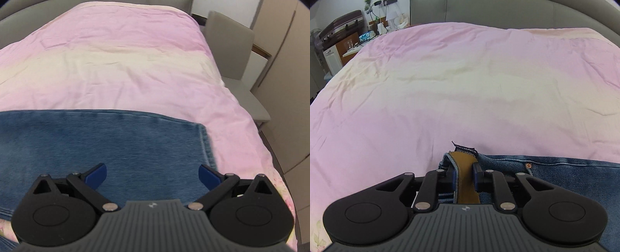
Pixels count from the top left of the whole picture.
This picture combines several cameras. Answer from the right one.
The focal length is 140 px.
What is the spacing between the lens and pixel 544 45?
0.458 meters

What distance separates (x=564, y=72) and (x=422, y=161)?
1.535 ft

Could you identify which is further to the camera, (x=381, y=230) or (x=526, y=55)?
(x=526, y=55)

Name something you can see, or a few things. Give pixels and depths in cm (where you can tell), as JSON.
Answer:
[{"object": "pink bedspread", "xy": [445, 87], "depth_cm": 30.7}, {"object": "grey headboard", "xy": [484, 11], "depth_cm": 64.5}, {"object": "suitcase", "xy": [339, 29]}]

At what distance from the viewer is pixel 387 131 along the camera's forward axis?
23.7 centimetres

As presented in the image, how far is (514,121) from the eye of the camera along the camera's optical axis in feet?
0.814

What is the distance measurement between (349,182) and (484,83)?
339 mm

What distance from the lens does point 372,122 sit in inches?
9.87

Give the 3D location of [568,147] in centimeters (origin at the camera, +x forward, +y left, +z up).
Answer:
(21.3, -18.5, -3.2)

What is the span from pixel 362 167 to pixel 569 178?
0.334 m

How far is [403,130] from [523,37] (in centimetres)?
57.7

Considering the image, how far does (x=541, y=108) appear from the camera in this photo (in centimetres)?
26.8

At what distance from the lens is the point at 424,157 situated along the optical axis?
0.207 meters

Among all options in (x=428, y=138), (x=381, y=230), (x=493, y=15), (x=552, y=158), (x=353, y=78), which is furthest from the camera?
(x=493, y=15)

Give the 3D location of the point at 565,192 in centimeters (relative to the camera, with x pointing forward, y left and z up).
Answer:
(6.1, -5.6, -3.5)

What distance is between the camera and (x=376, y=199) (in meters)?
0.057

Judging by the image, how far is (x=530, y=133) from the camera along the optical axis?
0.233m

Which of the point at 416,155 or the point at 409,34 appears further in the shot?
the point at 409,34
